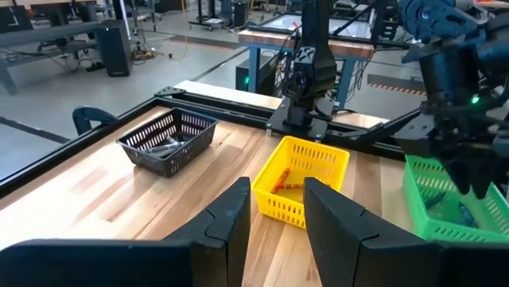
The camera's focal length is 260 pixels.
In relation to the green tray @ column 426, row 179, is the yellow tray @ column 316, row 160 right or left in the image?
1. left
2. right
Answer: 1
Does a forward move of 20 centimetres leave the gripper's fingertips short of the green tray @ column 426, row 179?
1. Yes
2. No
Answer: 1
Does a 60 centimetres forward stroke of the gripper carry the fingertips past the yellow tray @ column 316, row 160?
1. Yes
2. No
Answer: 1
